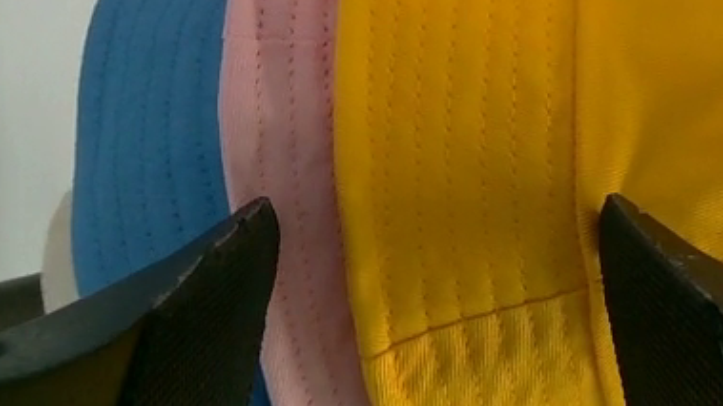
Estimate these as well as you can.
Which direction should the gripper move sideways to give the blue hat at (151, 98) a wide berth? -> right
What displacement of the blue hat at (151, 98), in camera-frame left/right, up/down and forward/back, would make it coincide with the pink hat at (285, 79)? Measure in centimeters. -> right by 3.8, up by 0.3, back by 2.6
